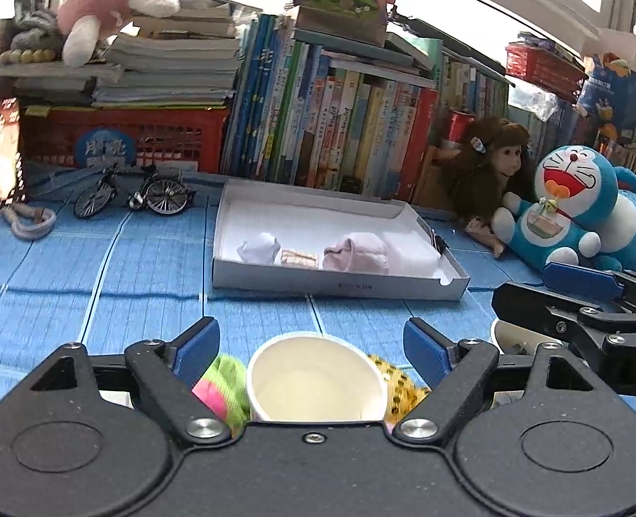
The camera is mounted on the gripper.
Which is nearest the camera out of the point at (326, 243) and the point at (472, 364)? point at (472, 364)
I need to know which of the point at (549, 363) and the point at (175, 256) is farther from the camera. point at (175, 256)
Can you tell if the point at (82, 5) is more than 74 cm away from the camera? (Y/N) N
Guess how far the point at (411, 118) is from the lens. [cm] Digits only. 63.1
